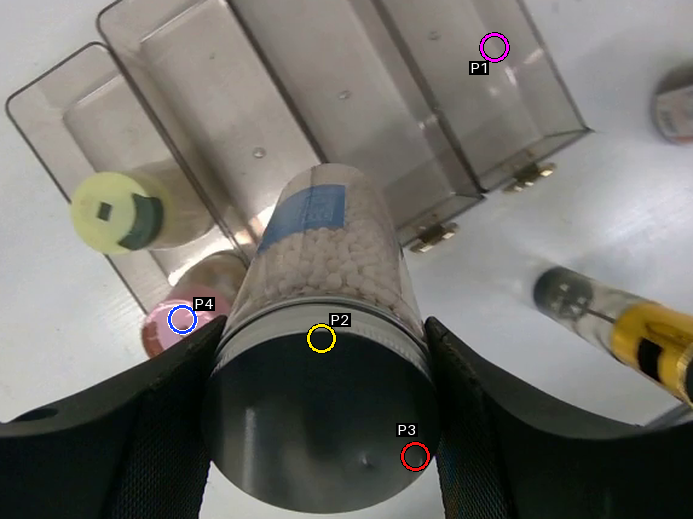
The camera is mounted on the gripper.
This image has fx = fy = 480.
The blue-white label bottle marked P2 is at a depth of 0.100 m.
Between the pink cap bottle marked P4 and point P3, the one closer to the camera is point P3.
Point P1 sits 0.358 m from the camera.
